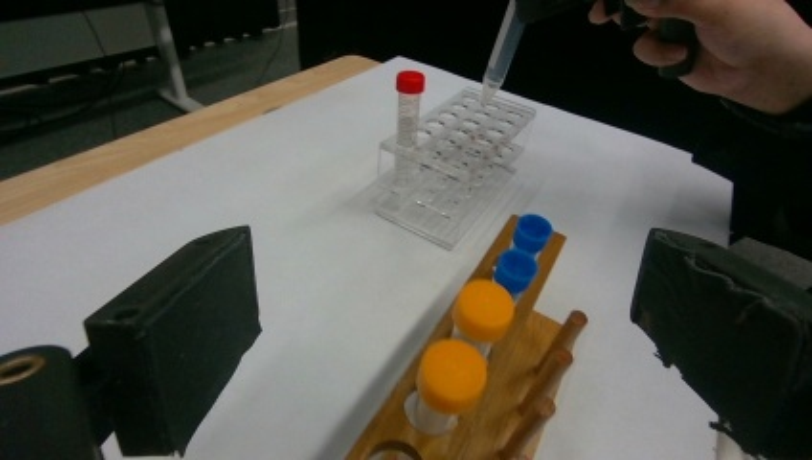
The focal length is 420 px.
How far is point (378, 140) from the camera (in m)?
0.477
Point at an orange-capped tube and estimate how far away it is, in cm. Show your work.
Location: (483, 311)
Opposite edges: (459, 299), (506, 329)
Size in pixels = sqrt((506 - 459)^2 + (329 - 299)^2) = 56 px
Real size: about 1.9 cm
Depth = focal length * real size / size in pixels = 420 * 1.9 / 56 = 14.2 cm
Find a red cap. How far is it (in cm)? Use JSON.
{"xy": [410, 85], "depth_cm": 29.7}
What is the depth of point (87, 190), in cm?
36.3
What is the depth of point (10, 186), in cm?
38.7
